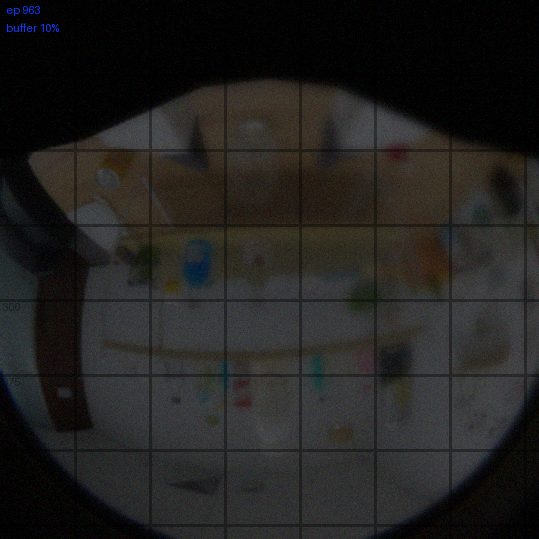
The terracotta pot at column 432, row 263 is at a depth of 61cm.
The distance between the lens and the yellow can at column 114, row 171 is 22cm.
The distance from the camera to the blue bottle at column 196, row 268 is 28cm.
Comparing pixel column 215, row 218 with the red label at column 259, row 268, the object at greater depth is pixel column 215, row 218.
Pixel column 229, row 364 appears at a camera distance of 188cm.
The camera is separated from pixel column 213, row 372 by 23cm.
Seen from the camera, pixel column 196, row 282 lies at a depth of 28cm.
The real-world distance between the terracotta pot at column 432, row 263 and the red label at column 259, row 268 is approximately 70cm.
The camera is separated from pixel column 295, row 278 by 74cm.
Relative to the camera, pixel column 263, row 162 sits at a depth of 22cm.
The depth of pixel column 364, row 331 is 200cm.
